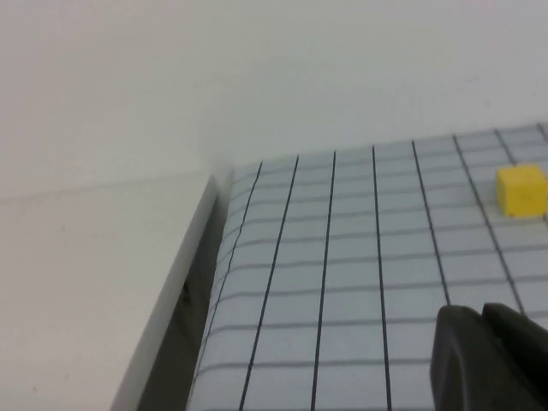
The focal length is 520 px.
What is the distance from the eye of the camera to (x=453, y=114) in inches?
25.39

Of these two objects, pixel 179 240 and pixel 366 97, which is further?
pixel 366 97

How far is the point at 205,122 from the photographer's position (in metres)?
0.677

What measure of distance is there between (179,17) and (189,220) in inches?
9.42

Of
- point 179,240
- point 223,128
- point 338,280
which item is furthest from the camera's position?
point 223,128

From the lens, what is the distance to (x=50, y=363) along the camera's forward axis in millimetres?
421

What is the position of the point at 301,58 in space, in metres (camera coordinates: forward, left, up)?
(0.627, -0.032, 0.183)

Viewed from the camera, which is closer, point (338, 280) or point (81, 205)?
point (338, 280)

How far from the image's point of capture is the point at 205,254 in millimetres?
701

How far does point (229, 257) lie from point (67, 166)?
0.335 metres

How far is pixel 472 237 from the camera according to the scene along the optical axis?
0.459 m

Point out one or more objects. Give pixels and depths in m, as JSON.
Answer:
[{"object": "yellow cube", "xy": [522, 191], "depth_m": 0.459}]

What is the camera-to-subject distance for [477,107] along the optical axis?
63.8 centimetres

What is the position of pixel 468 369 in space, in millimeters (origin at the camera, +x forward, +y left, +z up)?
(86, -32, -26)

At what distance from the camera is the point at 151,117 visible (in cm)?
68.0

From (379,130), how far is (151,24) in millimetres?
307

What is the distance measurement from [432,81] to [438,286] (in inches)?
12.24

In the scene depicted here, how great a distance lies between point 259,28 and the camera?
613 millimetres
